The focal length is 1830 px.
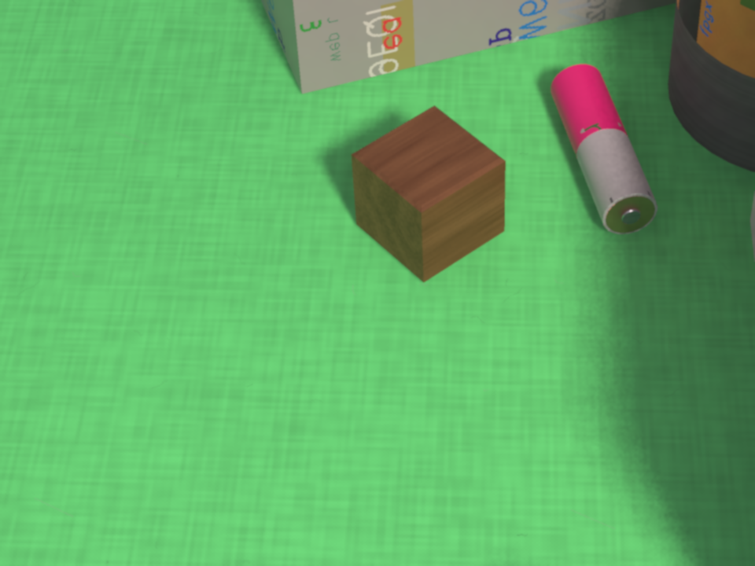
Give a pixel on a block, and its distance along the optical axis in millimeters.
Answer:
(429, 192), 565 millimeters

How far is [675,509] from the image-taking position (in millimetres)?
524

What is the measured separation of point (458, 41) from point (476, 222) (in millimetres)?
96

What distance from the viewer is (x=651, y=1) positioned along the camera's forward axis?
66.9 cm

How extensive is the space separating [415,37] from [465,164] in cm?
9.0

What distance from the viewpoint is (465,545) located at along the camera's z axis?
1.702ft

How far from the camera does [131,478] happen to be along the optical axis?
21.24 inches

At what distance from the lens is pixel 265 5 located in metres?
0.678

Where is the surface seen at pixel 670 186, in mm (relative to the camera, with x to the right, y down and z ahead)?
(98, -32, 611)

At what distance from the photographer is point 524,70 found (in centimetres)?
65.3

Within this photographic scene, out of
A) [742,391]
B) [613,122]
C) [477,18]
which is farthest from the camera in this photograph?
[477,18]

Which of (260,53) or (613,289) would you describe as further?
(260,53)

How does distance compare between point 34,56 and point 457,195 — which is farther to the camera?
point 34,56

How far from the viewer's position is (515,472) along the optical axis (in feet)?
1.756

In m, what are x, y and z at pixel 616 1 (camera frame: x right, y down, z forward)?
(0.087, -0.102, 0.663)

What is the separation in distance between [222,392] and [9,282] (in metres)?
0.086

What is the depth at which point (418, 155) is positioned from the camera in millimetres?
576

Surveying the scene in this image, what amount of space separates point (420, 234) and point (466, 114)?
84 millimetres
